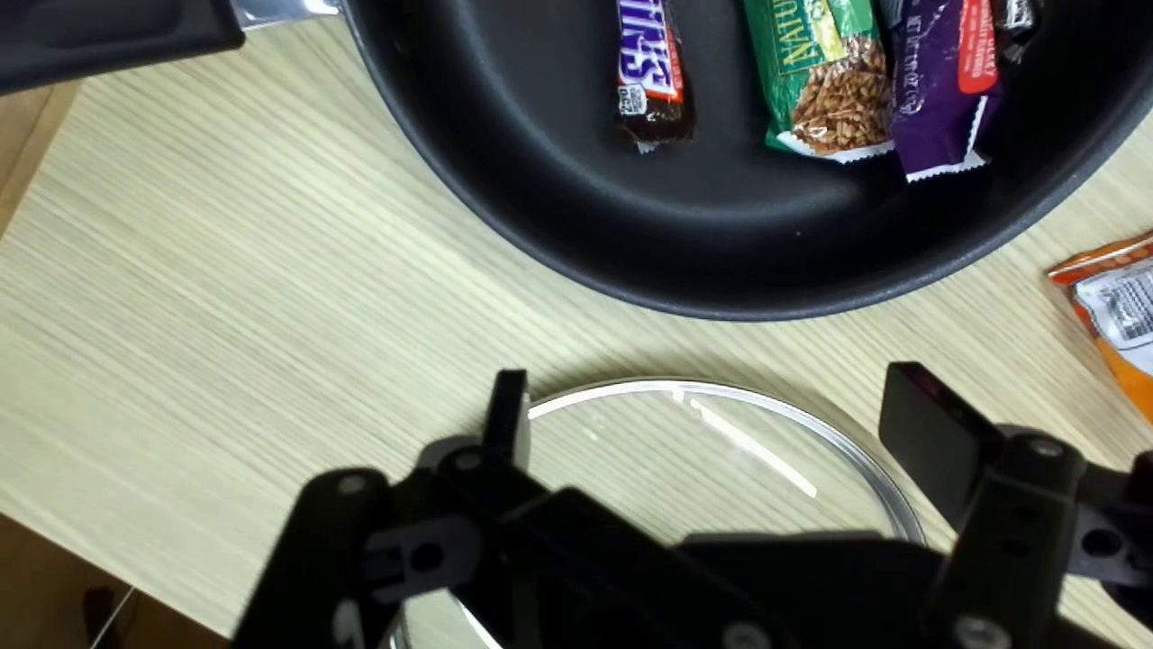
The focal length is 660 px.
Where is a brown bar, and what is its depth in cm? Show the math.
Position in the image: (650, 72)
Edges: (618, 78), (683, 69)
Size in the image = sqrt((683 - 618)**2 + (78 - 69)**2) = 66 px
True size ~ 2.3 cm
Depth = focal length * true size / size in the image = 660 * 2.3 / 66 = 23.0 cm
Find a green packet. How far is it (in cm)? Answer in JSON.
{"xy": [814, 80], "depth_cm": 24.0}
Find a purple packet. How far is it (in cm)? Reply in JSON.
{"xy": [941, 86], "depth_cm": 23.2}
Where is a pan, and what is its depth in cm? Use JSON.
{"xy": [702, 260], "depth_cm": 26.8}
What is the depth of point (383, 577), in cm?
9.9
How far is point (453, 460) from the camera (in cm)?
11.3
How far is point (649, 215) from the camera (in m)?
0.275
